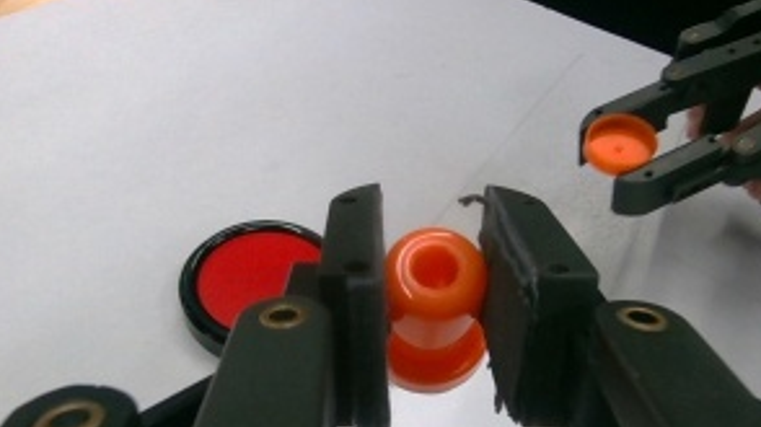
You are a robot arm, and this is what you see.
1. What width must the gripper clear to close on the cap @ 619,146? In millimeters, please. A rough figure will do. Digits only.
27
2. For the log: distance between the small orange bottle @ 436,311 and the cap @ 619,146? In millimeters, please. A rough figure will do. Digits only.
154
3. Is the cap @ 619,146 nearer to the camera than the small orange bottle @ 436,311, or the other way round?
small orange bottle
